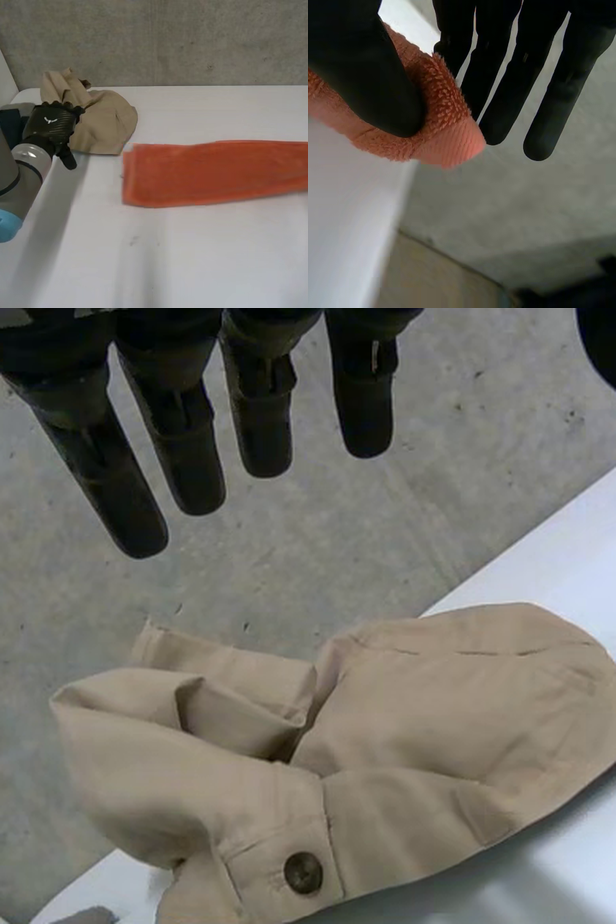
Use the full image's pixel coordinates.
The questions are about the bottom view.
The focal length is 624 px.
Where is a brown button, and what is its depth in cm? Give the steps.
Pixel: (301, 872)
Edges: (303, 851), (303, 894)
Size in the image = 894 - 851 = 43 px
Real size ~ 1.8 cm
Depth = focal length * real size / size in the image = 624 * 1.8 / 43 = 26.1 cm
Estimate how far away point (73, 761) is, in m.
0.37
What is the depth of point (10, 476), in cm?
52.9
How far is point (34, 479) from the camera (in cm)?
53.5
